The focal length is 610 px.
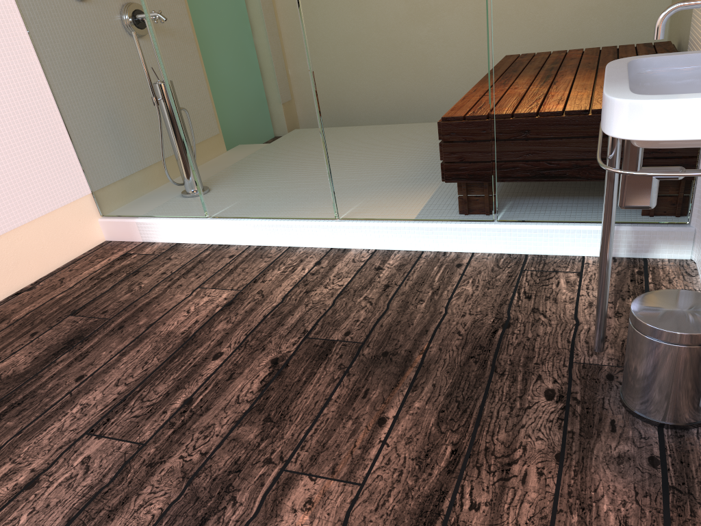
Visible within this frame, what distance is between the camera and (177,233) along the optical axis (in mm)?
3026

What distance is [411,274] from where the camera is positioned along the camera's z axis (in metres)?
2.40

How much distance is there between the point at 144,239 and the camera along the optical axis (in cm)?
313

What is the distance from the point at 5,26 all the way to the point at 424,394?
243cm

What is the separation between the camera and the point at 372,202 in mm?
2575

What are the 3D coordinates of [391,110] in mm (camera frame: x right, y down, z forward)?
(157, -682, 2343)

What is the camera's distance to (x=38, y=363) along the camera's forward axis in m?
2.14

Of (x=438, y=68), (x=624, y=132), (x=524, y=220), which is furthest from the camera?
(x=524, y=220)

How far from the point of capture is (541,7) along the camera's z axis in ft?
6.55

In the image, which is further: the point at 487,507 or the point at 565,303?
the point at 565,303

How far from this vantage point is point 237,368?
1950mm

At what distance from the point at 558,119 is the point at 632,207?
62 centimetres

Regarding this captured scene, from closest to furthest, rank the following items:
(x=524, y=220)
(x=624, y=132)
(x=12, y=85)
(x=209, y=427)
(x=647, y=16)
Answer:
(x=624, y=132) → (x=209, y=427) → (x=647, y=16) → (x=524, y=220) → (x=12, y=85)

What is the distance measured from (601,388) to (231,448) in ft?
3.29

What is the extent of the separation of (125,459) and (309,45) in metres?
1.62

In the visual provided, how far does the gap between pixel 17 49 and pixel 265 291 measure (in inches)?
62.9

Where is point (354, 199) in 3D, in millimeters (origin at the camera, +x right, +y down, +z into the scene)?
(16, -375, 2600)

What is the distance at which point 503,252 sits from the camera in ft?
8.05

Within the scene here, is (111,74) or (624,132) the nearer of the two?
(624,132)

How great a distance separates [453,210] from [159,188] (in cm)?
144

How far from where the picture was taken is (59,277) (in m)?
2.84

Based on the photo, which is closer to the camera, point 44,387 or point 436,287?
point 44,387

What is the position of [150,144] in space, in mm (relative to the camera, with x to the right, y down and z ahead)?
(-934, -664, 2830)
